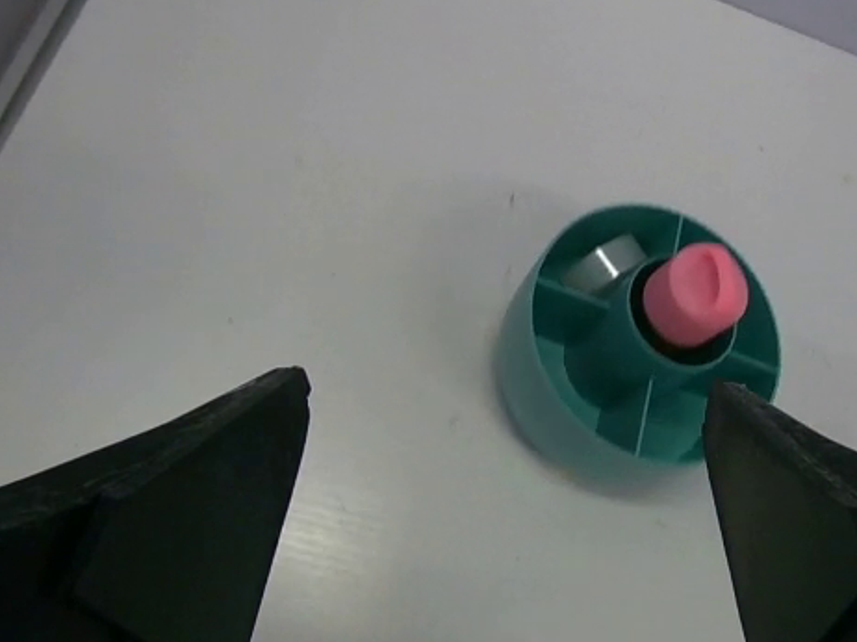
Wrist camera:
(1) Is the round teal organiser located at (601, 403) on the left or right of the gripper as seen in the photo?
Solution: right
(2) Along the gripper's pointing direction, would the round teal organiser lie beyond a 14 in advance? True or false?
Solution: False.
